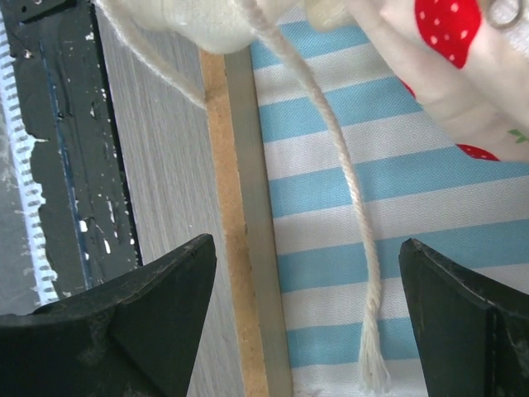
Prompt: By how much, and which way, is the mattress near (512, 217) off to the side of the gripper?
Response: 9.3cm to the right.

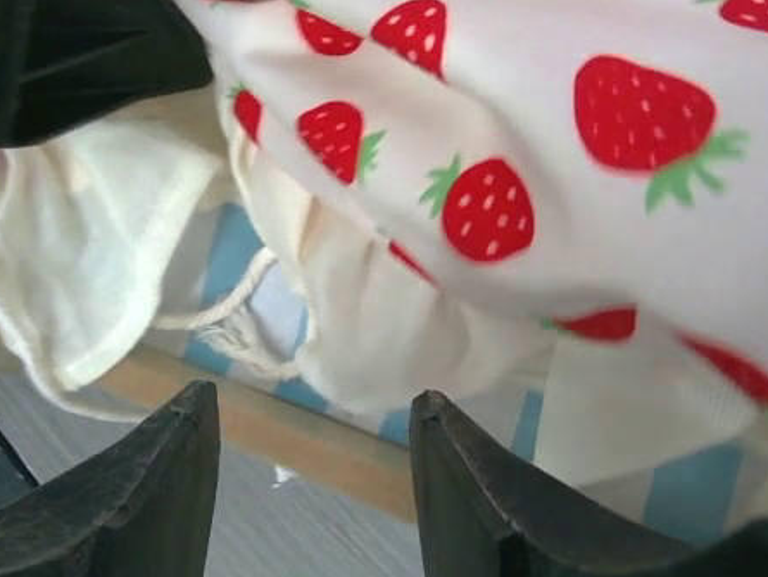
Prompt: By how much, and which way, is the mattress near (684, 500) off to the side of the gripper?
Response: 9.8cm to the right.

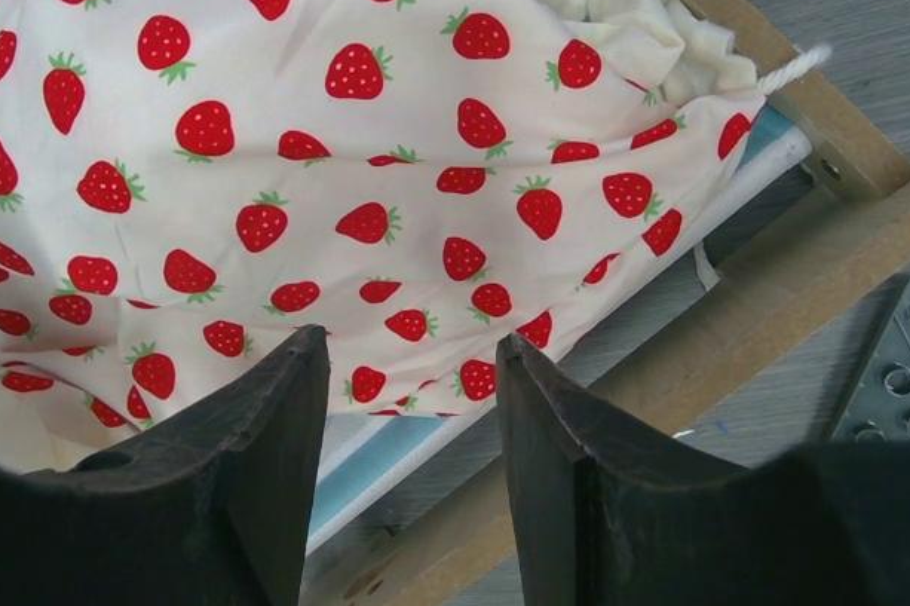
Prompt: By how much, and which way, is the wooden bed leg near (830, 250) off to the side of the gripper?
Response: 13.3cm to the right.

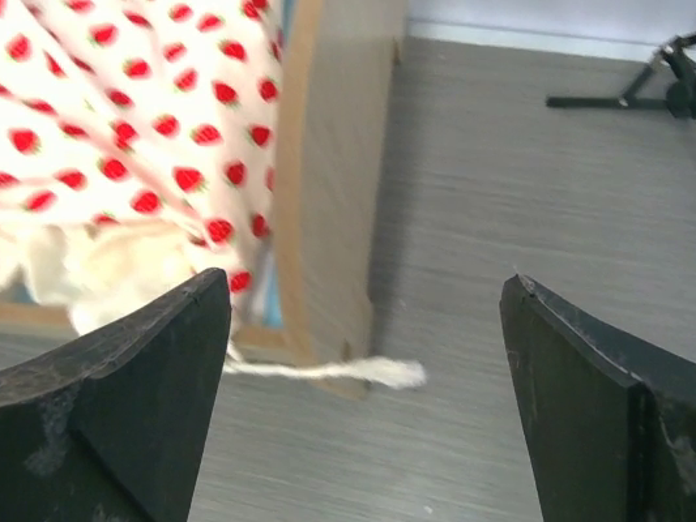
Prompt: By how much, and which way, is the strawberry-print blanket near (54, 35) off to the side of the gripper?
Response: 21.1cm to the left.

